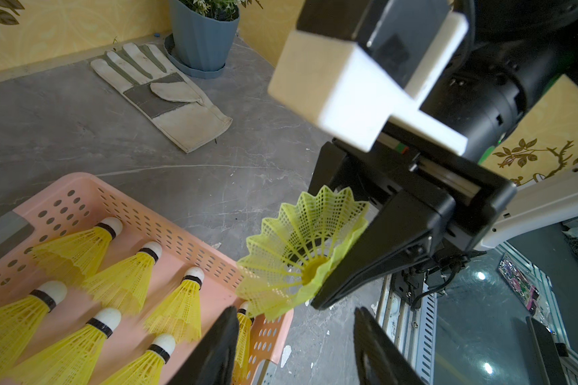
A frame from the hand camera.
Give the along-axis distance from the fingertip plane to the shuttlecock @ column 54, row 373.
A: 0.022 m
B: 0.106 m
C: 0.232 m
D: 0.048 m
D
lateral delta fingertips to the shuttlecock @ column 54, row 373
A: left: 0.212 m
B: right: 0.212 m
A
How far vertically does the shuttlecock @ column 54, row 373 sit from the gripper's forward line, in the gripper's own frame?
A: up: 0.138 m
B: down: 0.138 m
B
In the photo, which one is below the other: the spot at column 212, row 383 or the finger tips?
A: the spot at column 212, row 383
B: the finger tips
A
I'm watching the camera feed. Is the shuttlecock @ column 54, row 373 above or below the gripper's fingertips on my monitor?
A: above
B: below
B
